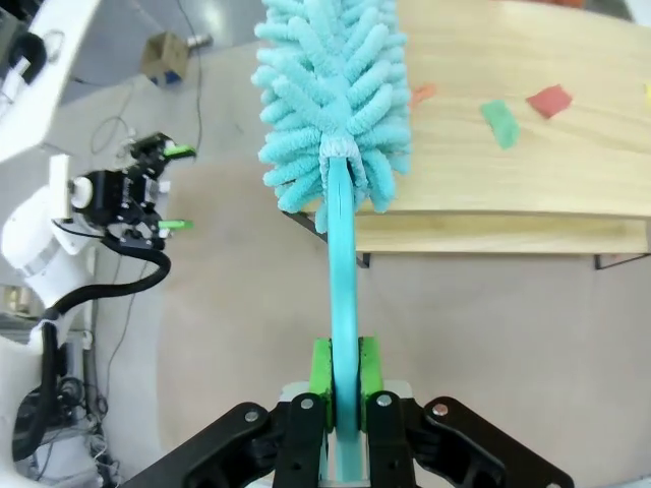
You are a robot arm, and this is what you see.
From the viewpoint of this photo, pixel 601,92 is 21.0 centimeters away.
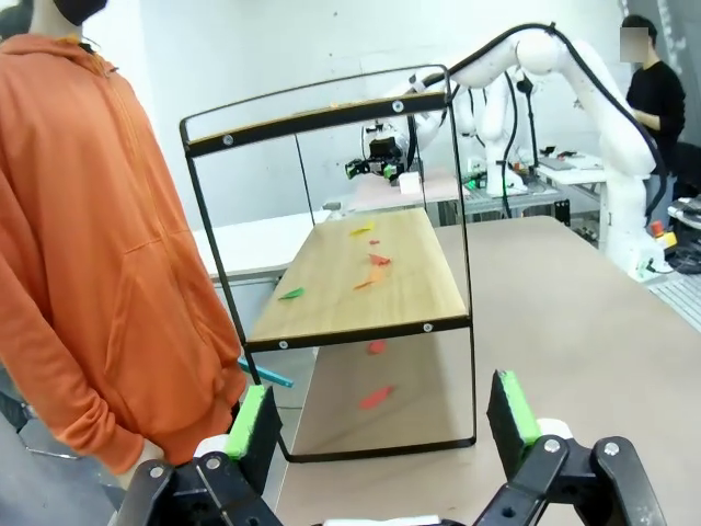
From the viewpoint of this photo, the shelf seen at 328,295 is 40.6 centimeters away.
